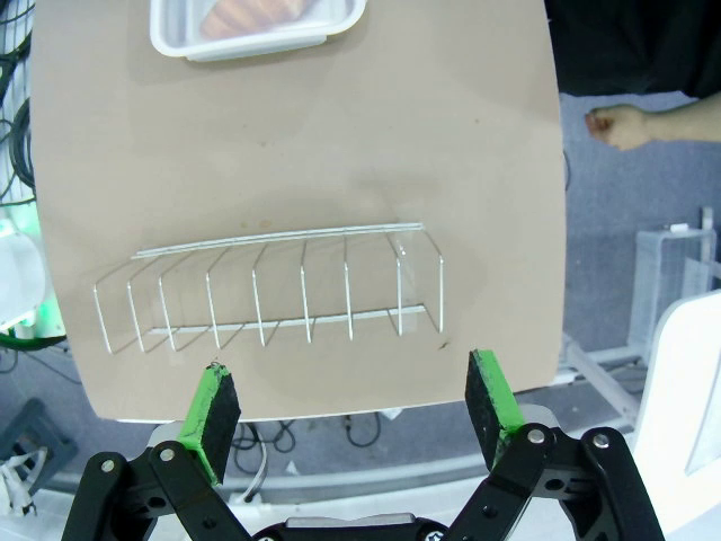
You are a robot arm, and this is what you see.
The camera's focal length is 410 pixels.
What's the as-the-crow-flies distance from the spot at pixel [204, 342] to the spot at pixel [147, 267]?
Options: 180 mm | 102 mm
102 mm
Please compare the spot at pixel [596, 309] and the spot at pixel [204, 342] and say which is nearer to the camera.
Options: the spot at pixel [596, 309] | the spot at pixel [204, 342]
the spot at pixel [204, 342]
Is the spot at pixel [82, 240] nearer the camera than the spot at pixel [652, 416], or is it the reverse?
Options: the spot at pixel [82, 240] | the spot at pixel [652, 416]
the spot at pixel [82, 240]
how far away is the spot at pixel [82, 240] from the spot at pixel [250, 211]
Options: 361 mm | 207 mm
207 mm
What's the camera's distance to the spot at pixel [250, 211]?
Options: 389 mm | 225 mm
389 mm
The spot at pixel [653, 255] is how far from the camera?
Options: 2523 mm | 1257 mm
1257 mm
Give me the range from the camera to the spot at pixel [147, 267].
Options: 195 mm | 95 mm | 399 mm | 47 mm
399 mm
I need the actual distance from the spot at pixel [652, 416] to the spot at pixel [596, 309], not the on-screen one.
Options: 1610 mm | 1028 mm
1028 mm
